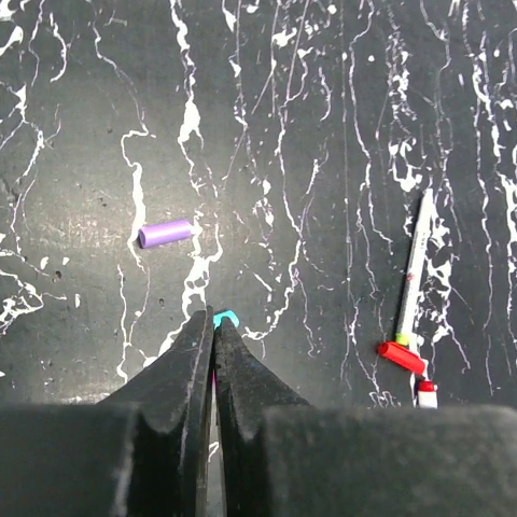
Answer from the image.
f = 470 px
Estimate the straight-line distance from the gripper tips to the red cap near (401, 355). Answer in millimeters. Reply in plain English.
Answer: About 258 millimetres straight-line.
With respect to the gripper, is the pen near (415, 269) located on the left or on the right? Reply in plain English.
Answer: The answer is right.
